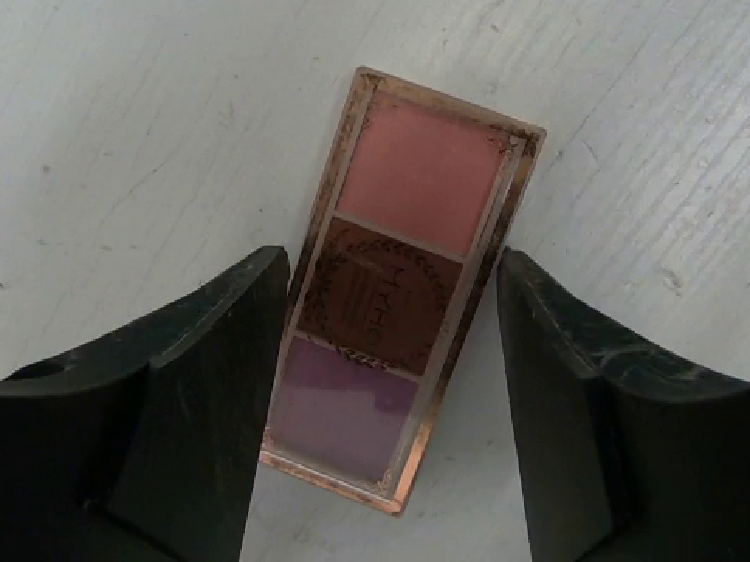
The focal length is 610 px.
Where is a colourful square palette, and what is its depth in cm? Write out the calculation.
Pixel: (430, 167)
Edge pixels: (314, 482), (452, 98)
Apparent size = √((452 − 314)² + (482 − 98)²) = 408 px
Physical size ≈ 10.9 cm
Depth = focal length × physical size / apparent size = 610 × 10.9 / 408 = 16.3 cm
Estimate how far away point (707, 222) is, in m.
0.146
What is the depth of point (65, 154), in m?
0.163
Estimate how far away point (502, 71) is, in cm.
14.7
